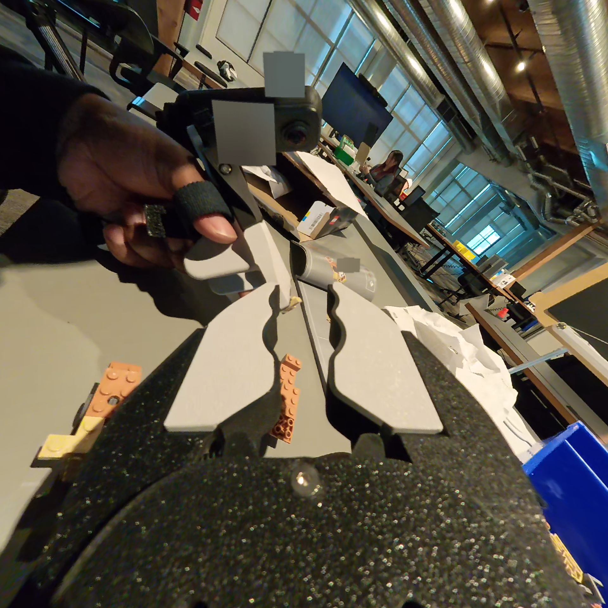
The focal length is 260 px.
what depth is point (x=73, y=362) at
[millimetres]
The camera is 141 mm from point (x=73, y=362).
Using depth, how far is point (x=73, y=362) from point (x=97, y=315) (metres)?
My estimate is 0.035 m.
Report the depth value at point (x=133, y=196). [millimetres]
177 mm from the camera.
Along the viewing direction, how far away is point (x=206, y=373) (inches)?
It's roughly 3.0 in from the lens.
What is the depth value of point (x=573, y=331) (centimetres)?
43.8 cm.
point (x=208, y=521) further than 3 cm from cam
yes
